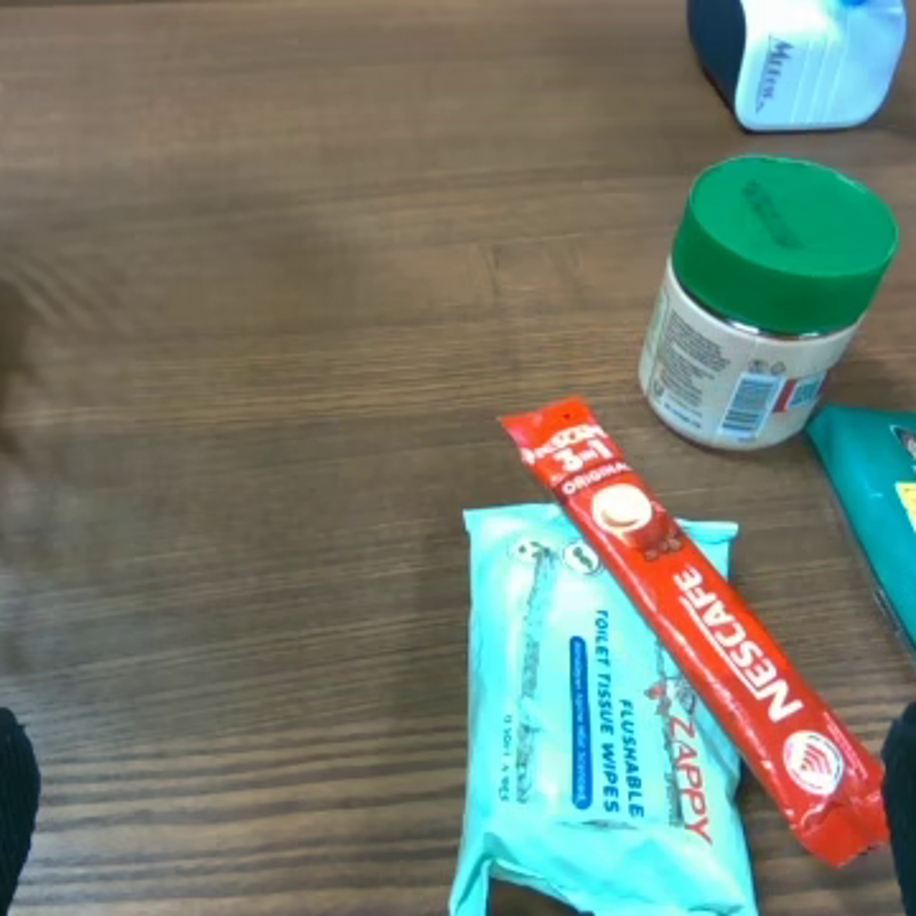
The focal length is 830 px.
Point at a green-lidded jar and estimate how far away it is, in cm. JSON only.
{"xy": [784, 237], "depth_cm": 25.2}
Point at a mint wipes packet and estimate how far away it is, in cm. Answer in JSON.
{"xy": [604, 825], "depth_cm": 18.8}
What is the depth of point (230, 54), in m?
0.490
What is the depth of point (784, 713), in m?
0.206
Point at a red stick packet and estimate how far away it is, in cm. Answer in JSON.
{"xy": [812, 764], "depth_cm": 19.9}
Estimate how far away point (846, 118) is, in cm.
45.2
